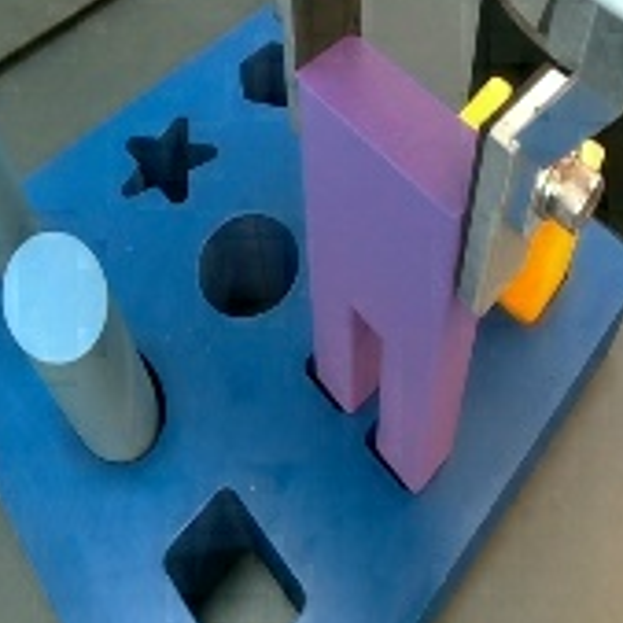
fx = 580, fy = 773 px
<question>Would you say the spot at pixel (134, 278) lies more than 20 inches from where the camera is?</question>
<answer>no</answer>
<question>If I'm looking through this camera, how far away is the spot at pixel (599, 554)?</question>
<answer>9.0 inches</answer>
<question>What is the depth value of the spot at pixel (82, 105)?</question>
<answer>15.1 inches</answer>
